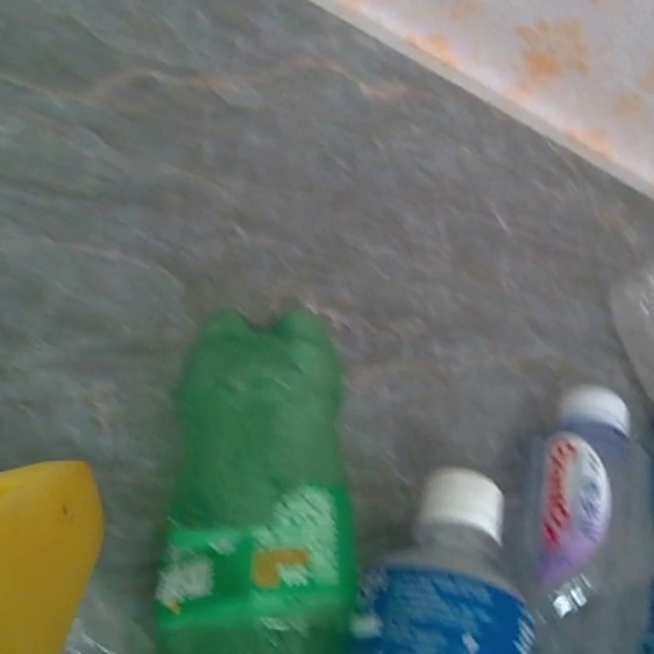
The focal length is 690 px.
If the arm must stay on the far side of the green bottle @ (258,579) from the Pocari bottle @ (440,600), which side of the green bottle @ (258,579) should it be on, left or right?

left

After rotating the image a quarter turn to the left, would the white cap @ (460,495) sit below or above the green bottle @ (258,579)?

above

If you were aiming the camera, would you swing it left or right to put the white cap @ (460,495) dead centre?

right

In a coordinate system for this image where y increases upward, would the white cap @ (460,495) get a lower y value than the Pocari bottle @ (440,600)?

no

